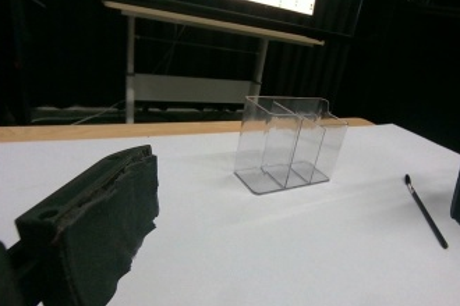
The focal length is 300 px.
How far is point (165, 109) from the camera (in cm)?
224.4
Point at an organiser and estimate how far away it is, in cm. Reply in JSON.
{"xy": [292, 137], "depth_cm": 34.3}
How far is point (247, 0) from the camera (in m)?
1.801
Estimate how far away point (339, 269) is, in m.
0.273
